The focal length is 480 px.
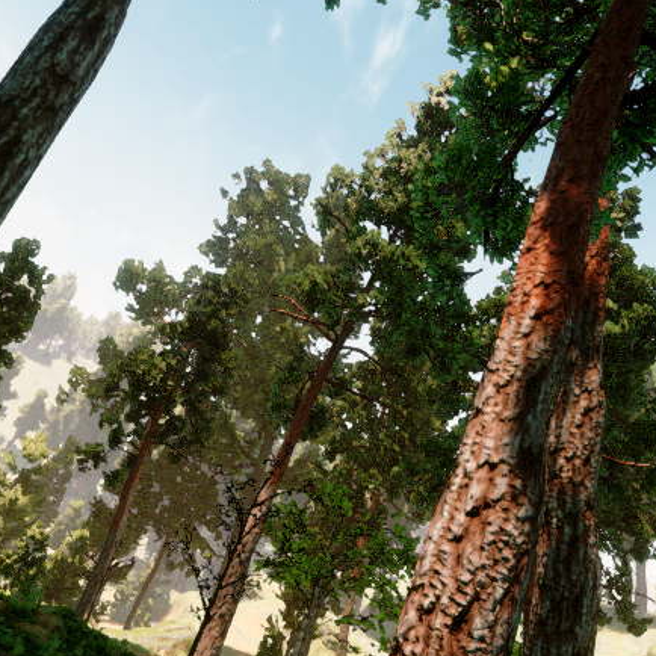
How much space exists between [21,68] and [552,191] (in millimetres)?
6719

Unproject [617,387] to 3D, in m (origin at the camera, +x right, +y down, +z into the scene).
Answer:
(15.35, 3.03, 27.95)

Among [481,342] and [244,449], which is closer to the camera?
[481,342]

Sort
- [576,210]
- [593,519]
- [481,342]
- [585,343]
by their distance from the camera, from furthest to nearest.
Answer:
[481,342]
[585,343]
[593,519]
[576,210]

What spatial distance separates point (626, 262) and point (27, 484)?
5659 cm

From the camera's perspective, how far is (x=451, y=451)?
24.8 metres

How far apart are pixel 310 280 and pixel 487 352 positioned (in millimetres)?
11108

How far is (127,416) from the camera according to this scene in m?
33.9

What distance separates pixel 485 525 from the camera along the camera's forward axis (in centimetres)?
287

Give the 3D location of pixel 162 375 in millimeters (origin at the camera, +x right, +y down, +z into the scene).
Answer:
(-10029, 2768, 28532)

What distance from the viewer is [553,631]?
9.42 m

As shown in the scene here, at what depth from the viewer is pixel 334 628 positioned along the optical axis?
82676 mm

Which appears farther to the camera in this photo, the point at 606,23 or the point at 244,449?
the point at 244,449

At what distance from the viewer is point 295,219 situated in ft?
228

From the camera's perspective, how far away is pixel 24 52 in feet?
20.0

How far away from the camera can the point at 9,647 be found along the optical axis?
27.0 ft

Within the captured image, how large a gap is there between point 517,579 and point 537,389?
1.12m

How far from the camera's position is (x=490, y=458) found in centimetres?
306

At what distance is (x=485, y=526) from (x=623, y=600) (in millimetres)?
45985

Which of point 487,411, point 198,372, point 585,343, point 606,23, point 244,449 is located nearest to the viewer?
point 487,411

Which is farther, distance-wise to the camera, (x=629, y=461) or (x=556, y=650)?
(x=629, y=461)

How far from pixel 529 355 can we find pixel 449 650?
70.8 inches

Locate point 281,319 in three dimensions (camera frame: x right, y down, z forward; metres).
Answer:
(-6.08, -1.27, 60.85)
